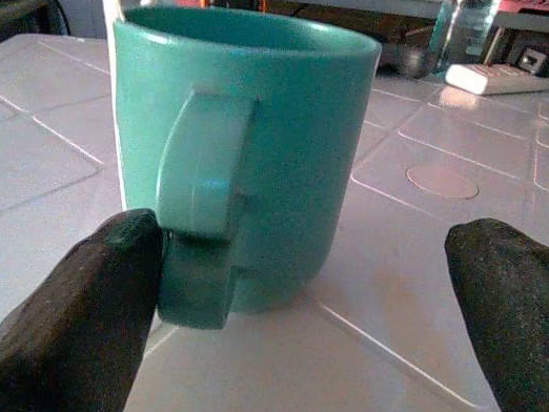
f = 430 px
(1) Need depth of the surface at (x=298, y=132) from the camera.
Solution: I'd estimate 10.9 centimeters.
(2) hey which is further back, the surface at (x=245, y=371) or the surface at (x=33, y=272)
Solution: The surface at (x=33, y=272) is farther.
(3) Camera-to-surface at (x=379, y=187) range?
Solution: Close to 26.1 centimeters.
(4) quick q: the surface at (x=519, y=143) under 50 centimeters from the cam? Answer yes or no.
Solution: Yes.
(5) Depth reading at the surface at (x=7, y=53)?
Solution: Its depth is about 44.2 centimeters.
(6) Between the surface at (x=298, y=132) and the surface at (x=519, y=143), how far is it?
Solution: roughly 33.1 centimeters
